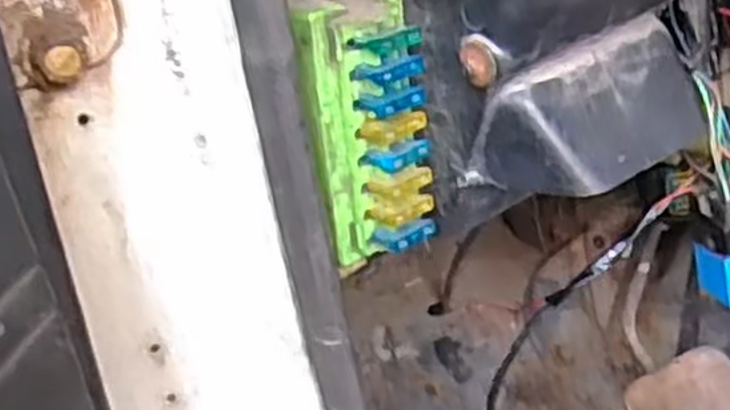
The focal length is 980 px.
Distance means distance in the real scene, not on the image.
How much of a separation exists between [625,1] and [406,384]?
1.078ft

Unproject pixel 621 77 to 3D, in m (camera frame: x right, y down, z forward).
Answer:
(0.087, -0.043, 0.326)

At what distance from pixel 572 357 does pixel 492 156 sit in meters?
0.333

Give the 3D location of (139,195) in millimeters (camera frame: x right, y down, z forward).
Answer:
(-71, -3, 317)

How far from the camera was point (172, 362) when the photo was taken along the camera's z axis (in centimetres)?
34.7

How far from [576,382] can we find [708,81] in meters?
0.277

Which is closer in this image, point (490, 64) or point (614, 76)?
point (490, 64)

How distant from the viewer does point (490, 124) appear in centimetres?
31.7

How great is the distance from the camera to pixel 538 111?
312mm

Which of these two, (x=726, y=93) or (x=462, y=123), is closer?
(x=462, y=123)

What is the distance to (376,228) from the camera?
0.328m

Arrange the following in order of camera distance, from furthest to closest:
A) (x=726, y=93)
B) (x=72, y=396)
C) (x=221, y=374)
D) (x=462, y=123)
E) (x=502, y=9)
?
(x=726, y=93), (x=221, y=374), (x=462, y=123), (x=502, y=9), (x=72, y=396)

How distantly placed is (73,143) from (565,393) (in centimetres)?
40.3

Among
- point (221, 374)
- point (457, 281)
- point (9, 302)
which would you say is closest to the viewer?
point (9, 302)

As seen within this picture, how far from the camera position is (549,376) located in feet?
2.019

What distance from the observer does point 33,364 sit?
0.740 feet

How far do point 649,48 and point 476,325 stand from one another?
12.57 inches

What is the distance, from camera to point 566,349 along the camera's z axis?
62.8cm

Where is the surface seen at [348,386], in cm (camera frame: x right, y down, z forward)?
(-0.6, 6.5, 35.1)

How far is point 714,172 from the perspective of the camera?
0.401 meters

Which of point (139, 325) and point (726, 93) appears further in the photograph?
point (726, 93)

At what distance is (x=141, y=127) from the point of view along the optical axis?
307mm

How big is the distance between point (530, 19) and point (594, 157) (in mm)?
56
